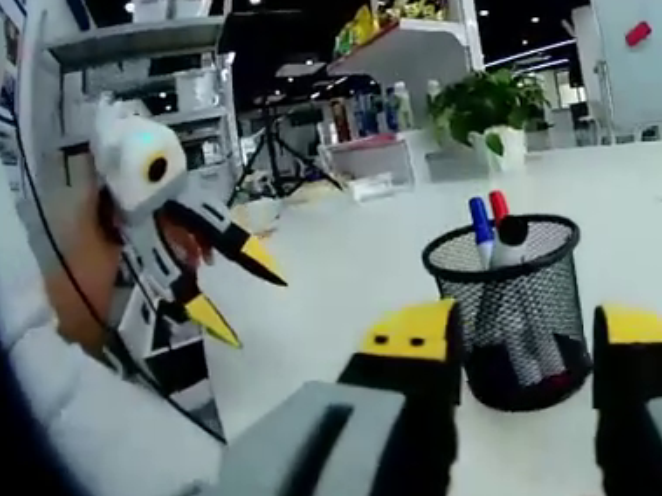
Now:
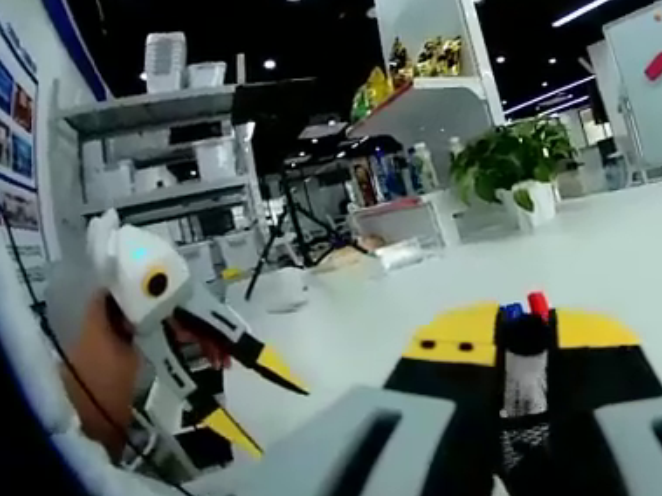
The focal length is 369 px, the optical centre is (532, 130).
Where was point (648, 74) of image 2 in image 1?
[628, 40]
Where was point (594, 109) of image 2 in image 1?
[571, 72]
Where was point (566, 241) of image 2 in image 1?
[532, 184]
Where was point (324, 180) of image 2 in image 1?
[296, 120]
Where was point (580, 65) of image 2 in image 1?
[562, 27]
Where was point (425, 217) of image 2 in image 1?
[398, 155]
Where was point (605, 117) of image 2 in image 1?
[580, 81]
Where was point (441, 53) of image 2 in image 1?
out of view
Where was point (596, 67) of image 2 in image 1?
[578, 31]
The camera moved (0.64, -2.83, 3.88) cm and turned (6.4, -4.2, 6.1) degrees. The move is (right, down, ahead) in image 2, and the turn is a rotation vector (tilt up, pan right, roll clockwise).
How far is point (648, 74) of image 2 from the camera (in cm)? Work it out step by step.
Match in image 1: (628, 40)
Lens distortion: small
With the camera's turn undone = (628, 40) rotated by (-6.4, 4.2, -6.1) degrees = (647, 70)
Disparity in y = 70 - 74 = -4 px, too small to triangulate
Estimated depth ≈ 133.5 cm
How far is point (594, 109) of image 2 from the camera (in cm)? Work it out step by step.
Match in image 1: (571, 72)
Lens distortion: small
With the camera's turn undone = (571, 72) rotated by (-6.4, 4.2, -6.1) degrees = (594, 108)
Disparity in y = 108 - 109 = -1 px, too small to triangulate
Estimated depth ≈ 558.5 cm
